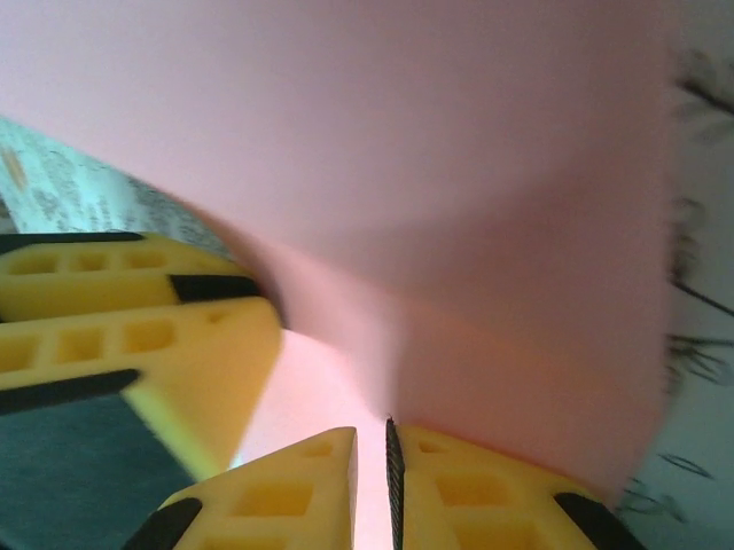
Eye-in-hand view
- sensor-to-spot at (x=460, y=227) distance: 6.5 centimeters
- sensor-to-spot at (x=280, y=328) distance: 11.2 centimeters
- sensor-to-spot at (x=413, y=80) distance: 6.1 centimeters
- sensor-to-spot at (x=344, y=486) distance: 6.5 centimeters
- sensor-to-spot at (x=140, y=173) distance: 14.8 centimeters
